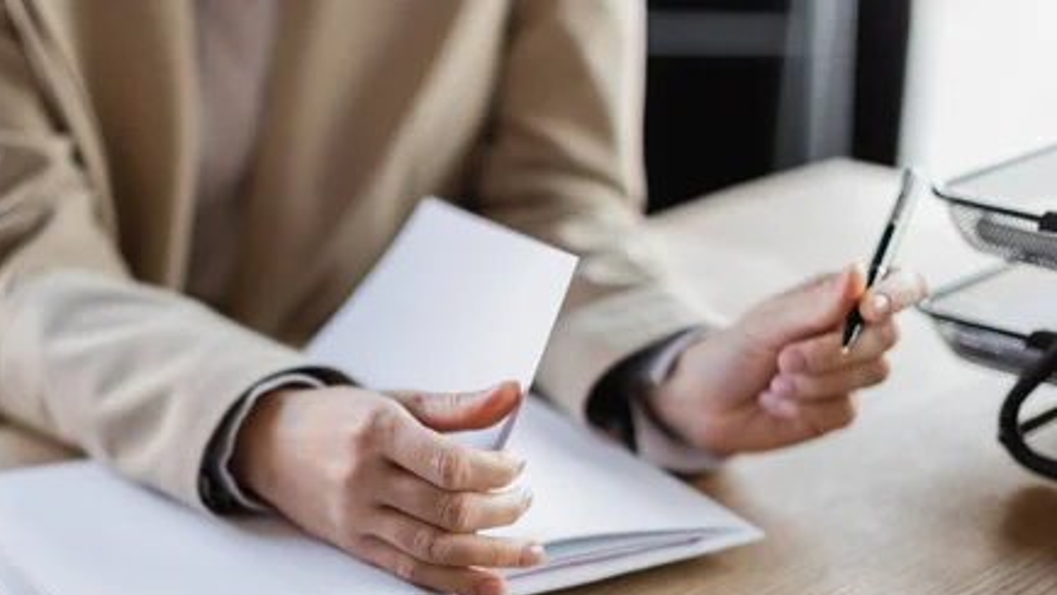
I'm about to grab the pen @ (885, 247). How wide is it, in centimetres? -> roughly 0.8 cm
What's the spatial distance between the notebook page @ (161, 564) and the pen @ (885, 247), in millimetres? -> roughly 319 mm
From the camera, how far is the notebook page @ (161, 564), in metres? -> roughly 0.991 m
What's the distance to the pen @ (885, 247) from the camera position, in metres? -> roughly 1.029 m
